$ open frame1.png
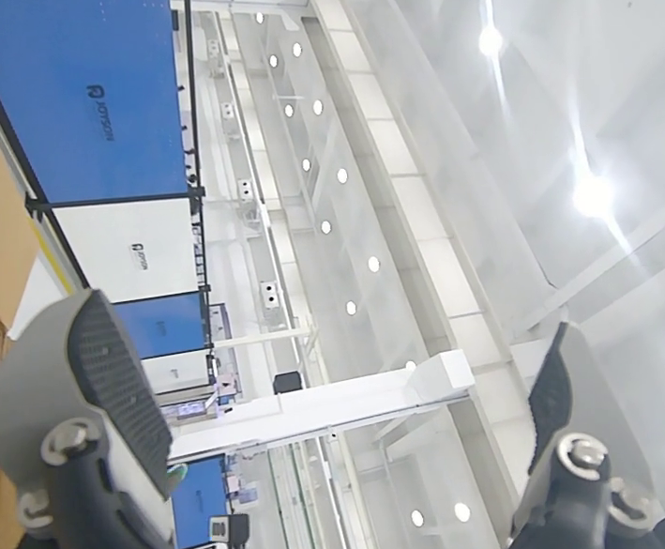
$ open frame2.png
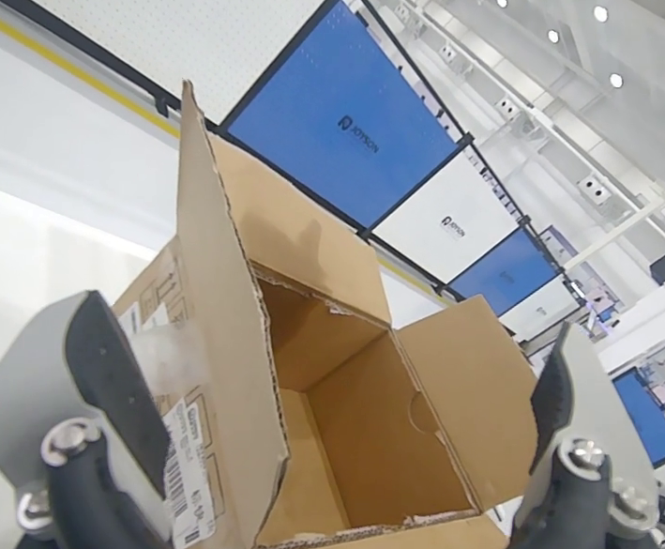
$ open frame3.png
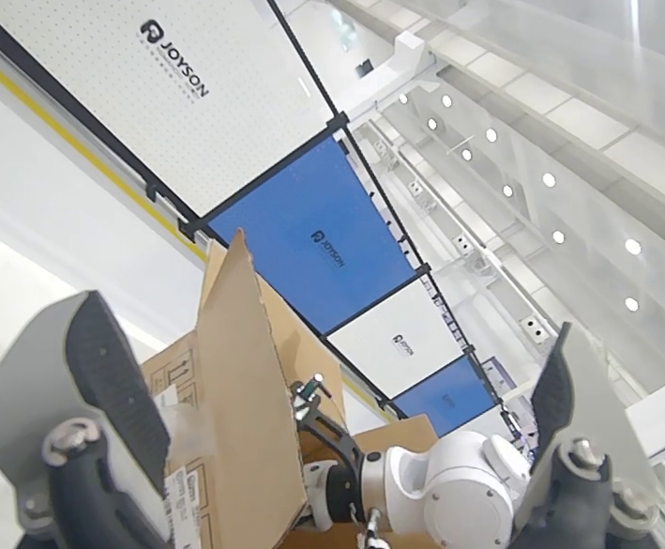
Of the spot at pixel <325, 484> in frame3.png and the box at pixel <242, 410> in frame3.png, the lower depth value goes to the box at pixel <242, 410> in frame3.png.
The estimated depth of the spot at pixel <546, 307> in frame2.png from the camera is 17 ft.
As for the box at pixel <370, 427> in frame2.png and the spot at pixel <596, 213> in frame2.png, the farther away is the spot at pixel <596, 213> in frame2.png.
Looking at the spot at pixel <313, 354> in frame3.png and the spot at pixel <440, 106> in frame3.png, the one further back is the spot at pixel <440, 106> in frame3.png.
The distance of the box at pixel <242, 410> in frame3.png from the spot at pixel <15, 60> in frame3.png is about 8 ft.
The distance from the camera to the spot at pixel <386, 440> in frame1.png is 23 ft.
